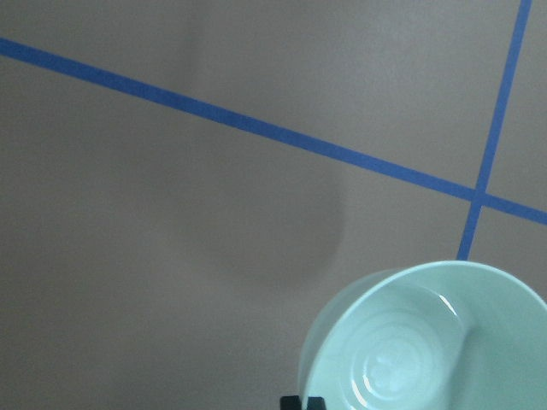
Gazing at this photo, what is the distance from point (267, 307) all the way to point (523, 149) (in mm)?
244

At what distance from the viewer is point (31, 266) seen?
25.4cm

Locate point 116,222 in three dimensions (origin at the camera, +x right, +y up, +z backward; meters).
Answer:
(-0.104, -0.010, -0.263)

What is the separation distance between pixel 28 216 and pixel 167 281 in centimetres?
9.7

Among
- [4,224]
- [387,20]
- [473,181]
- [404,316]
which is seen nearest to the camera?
[404,316]

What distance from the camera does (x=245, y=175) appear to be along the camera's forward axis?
10.97 inches

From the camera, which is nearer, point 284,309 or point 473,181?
point 284,309

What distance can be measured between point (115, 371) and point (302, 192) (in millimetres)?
177

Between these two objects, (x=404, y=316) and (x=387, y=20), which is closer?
(x=404, y=316)

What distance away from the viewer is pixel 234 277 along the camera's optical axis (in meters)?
0.281

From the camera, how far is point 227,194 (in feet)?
0.907

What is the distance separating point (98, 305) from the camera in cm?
26.3

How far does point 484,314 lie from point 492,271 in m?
0.032

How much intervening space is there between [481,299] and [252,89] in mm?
192

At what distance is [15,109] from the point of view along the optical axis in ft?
0.814

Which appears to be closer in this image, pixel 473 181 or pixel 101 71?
pixel 101 71

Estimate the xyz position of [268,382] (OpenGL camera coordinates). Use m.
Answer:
(-0.004, -0.127, -0.289)

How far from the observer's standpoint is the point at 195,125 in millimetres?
270

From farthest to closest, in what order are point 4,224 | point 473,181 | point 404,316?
point 473,181 → point 4,224 → point 404,316

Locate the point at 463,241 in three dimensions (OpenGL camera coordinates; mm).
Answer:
(151, -27, -316)

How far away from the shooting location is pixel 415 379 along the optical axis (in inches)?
8.53

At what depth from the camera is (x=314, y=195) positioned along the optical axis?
289mm

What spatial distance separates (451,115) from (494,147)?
46 millimetres
